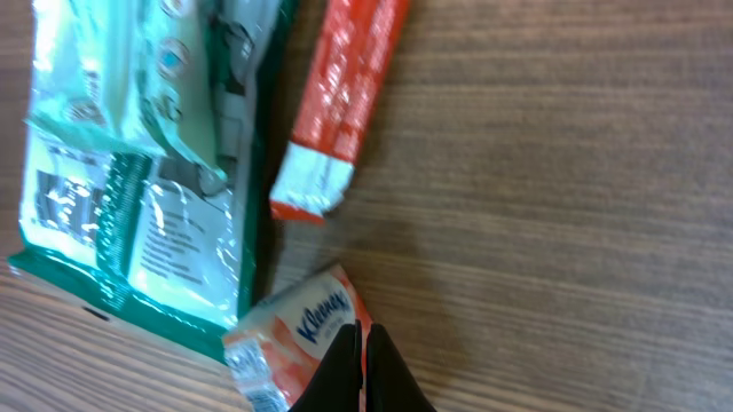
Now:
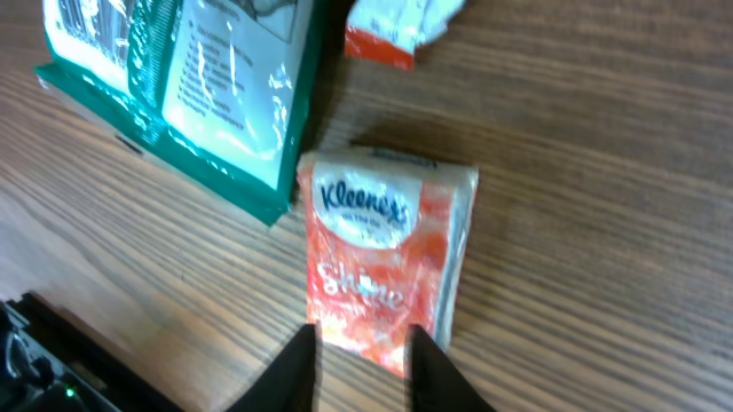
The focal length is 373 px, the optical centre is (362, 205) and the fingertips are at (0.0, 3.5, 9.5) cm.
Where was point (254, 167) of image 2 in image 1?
[214, 316]
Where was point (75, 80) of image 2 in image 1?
[45, 262]
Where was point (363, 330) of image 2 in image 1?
out of view
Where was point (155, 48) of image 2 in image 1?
[121, 228]
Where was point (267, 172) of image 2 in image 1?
[226, 319]
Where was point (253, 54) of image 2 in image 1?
[204, 224]
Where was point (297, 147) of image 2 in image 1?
[250, 292]
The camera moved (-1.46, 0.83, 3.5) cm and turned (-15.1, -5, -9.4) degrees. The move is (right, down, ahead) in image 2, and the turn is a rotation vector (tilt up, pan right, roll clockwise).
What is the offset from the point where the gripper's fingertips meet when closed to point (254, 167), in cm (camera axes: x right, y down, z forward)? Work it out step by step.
In image 1: (214, 316)
Lens distortion: small
With the camera's turn undone = (214, 316) rotated by (15.1, 5, 9.4) degrees = (248, 192)
Shift in y = 192 - 167 = 25 px
Pixels from centre = 192 - 205 = -13 px
Depth = (focal length * move down - pixels from centre * move ahead) / shift = (373 * 0.83 - (-13) * 3.5) / 25 = (309.59 - (-45.5)) / 25 = 355.09 / 25 = 14.2 cm
Right of the camera = (x - centre x) * depth / focal length = (254 - 362) * 14.2 / 373 = -4.1 cm
Down from the camera = (y - centre y) * depth / focal length = (167 - 205) * 14.2 / 373 = -1.4 cm
From the fingertips = (right, down, depth) - fingertips = (-4.1, -1.4, 14.2) - (0.0, 3.5, 9.5) = (-4.1, -4.9, 4.7) cm
Would the fingertips close on that exact spot? no
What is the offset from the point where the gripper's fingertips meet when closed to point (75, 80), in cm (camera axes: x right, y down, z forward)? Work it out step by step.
In image 1: (45, 262)
Lens distortion: small
With the camera's turn undone = (45, 262) rotated by (15.1, 5, 9.4) degrees = (97, 116)
Shift in y = 116 - 80 = 36 px
Pixels from centre = 116 - 205 = -89 px
Depth = (focal length * move down - pixels from centre * move ahead) / shift = (373 * 0.83 - (-89) * 3.5) / 36 = (309.59 - (-311.5)) / 36 = 621.09 / 36 = 17.3 cm
Right of the camera: about -13.6 cm
Down from the camera: about -5.9 cm
From the fingertips = (right, down, depth) - fingertips = (-13.6, -5.9, 17.3) - (0.0, 3.5, 9.5) = (-13.6, -9.4, 7.8) cm
Would the fingertips close on that exact spot? no
